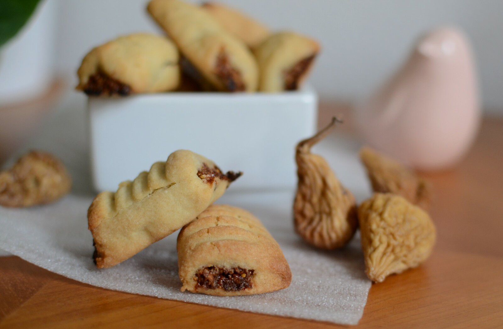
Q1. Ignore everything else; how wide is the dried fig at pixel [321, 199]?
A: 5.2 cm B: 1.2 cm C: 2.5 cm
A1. C

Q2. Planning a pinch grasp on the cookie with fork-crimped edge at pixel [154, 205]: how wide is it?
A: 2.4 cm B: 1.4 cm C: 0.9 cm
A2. A

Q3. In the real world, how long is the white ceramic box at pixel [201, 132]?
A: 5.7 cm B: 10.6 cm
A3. B

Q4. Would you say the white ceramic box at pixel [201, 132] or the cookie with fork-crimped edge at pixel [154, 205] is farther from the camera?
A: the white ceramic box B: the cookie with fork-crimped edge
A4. A

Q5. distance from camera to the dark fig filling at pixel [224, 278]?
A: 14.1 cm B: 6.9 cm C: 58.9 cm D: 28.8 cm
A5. D

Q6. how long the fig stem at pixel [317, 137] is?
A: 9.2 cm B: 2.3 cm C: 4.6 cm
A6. B

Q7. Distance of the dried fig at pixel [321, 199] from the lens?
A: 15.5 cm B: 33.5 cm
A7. B

